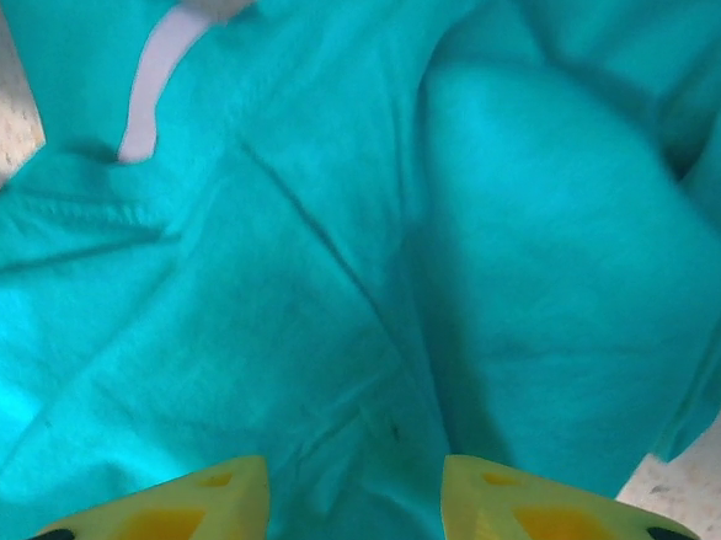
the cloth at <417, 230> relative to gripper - Right 1.5 centimeters; up 3.5 centimeters; forward 4.5 centimeters.
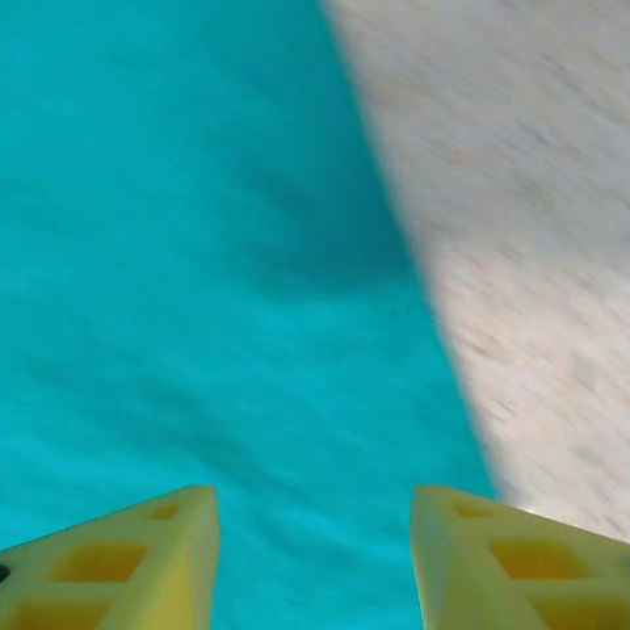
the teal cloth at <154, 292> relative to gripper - Left 4.9 centimeters; up 0.9 centimeters; forward 8.0 centimeters.
